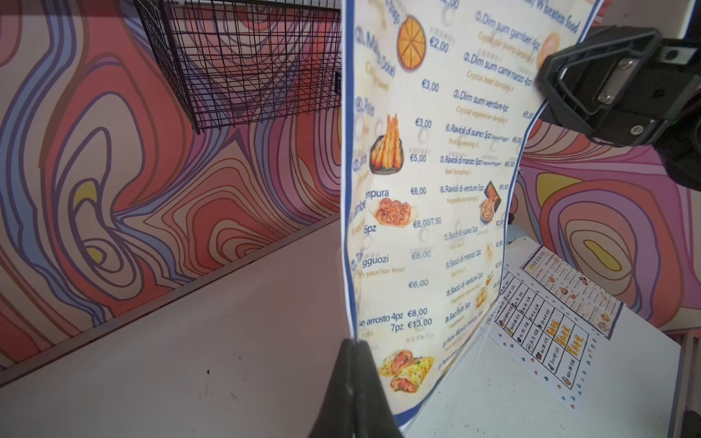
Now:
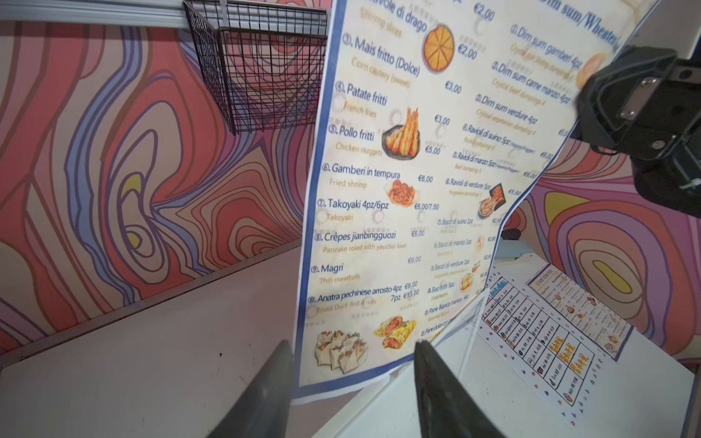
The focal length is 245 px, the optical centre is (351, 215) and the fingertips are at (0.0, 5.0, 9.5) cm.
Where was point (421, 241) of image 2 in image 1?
[428, 263]
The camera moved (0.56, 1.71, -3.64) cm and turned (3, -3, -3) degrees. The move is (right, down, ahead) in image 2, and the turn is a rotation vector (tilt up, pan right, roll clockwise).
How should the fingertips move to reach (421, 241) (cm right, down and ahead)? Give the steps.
Same point in image 1: (428, 263)
Lens distortion: small
With the camera's turn undone = (428, 263) rotated by (-3, 3, 3) degrees = (440, 282)
Disparity in y = 282 − 241 = 41 px
Pixels from centre = 282 − 215 = 67 px
Depth = (focal length × move down − pixels from centre × move ahead) ÷ disparity = (245 × 1.71 − 67 × (-3.64)) ÷ 41 = (418.95 − (-243.88)) ÷ 41 = 662.83 ÷ 41 = 16.2 cm
Right of the camera = (x − centre x) × depth ÷ focal length = (421 − 351) × 16.2 ÷ 245 = 4.6 cm
Down from the camera = (y − centre y) × depth ÷ focal length = (241 − 215) × 16.2 ÷ 245 = 1.7 cm
From the fingertips = (right, down, depth) − fingertips = (4.6, 1.7, 16.2) − (0.0, 5.0, 9.5) = (4.6, -3.3, 6.7) cm
Would the fingertips close on that exact spot? no
